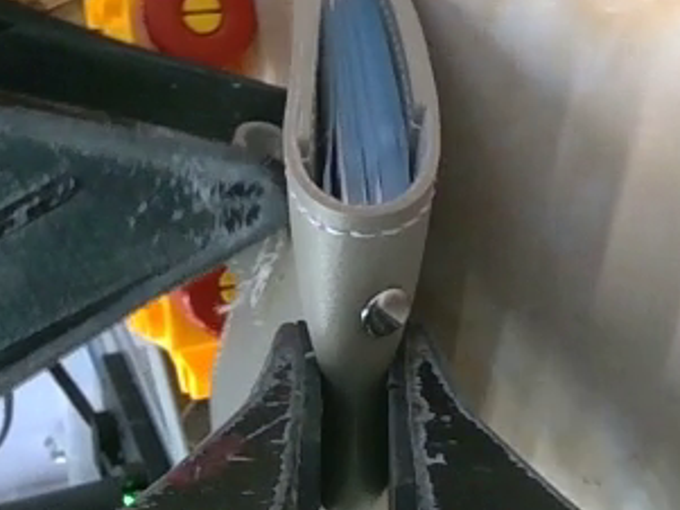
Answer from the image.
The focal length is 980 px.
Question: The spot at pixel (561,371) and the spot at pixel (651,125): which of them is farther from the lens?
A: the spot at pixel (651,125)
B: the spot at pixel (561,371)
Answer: B

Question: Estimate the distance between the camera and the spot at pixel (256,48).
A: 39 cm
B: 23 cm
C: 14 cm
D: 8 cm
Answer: B

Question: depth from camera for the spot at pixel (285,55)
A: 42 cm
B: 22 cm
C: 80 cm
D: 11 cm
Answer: B

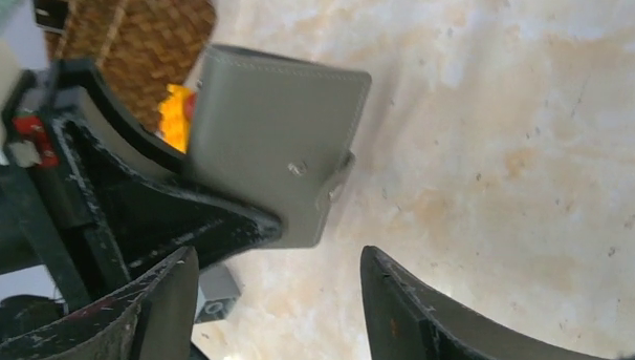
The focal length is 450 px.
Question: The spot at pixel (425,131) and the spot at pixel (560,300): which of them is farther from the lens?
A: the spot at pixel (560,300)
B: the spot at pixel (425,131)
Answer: B

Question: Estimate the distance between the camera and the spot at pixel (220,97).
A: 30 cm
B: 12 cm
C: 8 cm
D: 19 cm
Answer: D

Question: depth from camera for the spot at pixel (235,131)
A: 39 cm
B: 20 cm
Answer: B

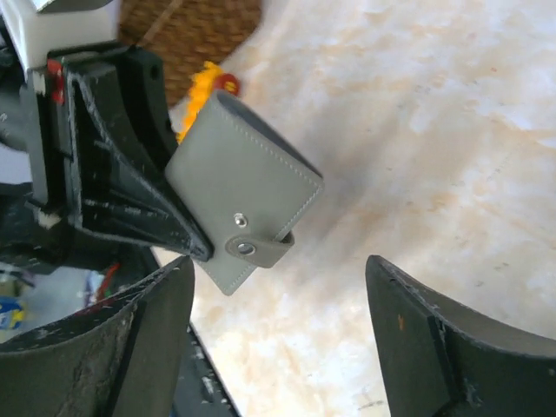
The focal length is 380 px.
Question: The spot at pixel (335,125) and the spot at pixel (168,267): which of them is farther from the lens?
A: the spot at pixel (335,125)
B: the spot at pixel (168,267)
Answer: A

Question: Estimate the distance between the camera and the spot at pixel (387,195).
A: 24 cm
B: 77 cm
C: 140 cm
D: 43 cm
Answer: A

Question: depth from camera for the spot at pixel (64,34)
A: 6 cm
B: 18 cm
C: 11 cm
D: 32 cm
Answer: B

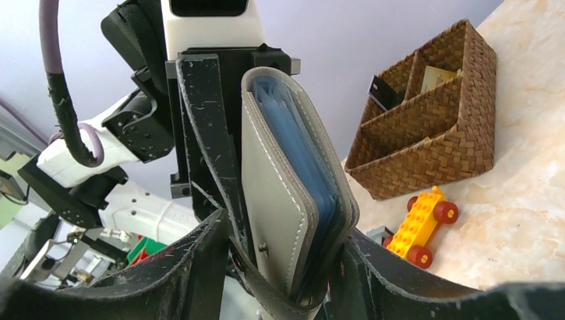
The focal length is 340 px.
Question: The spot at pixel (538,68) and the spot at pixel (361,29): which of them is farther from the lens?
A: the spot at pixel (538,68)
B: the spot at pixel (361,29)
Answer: B

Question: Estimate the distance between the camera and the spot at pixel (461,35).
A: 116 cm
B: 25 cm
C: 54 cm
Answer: C

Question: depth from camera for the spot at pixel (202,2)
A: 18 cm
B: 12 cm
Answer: A

